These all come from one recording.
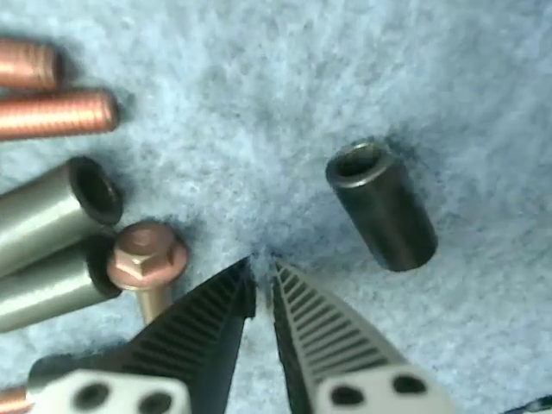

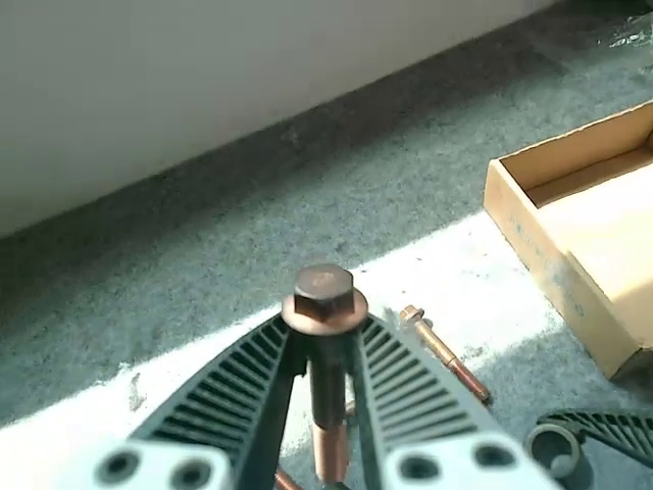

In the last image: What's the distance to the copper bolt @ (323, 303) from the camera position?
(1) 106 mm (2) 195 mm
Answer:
(1)
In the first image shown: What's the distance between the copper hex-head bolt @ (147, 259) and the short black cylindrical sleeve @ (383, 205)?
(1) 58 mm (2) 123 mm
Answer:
(1)
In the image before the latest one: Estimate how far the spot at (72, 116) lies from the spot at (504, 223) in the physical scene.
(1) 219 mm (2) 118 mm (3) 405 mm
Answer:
(2)
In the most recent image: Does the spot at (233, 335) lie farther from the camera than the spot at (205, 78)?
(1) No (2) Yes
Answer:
(1)
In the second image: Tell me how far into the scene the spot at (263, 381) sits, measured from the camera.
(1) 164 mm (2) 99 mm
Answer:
(2)
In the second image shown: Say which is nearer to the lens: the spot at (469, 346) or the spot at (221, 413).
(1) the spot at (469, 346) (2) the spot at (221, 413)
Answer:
(2)
